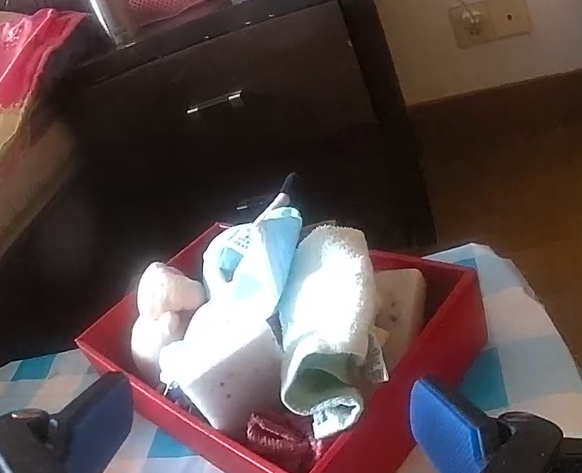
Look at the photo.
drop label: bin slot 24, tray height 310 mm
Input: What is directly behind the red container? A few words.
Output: a dark cabinet with metal handles
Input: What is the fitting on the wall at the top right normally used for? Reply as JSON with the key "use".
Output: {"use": "plugging in electrical devices"}
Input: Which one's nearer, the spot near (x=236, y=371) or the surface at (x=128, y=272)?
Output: spot near (x=236, y=371)
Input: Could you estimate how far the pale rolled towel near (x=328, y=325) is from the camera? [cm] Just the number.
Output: 30.3
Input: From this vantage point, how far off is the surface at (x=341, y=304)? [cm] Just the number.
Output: 31.2
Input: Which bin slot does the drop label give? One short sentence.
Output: The label gives bin slot 24.
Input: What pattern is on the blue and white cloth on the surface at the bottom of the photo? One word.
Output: checked
